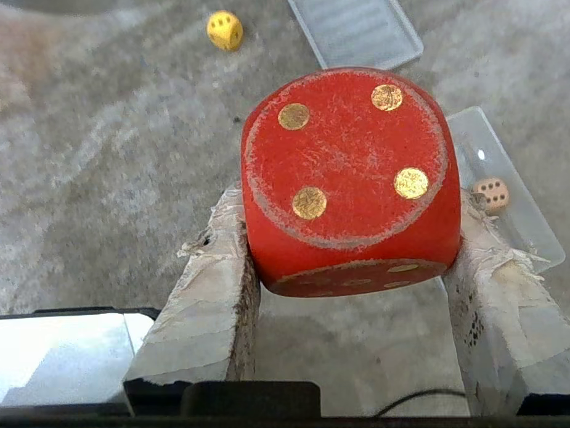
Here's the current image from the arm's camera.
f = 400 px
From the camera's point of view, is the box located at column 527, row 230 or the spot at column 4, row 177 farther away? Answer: the spot at column 4, row 177
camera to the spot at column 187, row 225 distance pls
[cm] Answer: 70.7 centimetres
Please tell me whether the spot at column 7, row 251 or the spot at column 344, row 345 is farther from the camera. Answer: the spot at column 7, row 251
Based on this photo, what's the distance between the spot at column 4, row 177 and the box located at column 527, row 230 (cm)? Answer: 93.7 centimetres
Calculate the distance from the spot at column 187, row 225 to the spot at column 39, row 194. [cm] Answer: 29.9 centimetres
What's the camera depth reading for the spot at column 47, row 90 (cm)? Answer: 82.4 centimetres
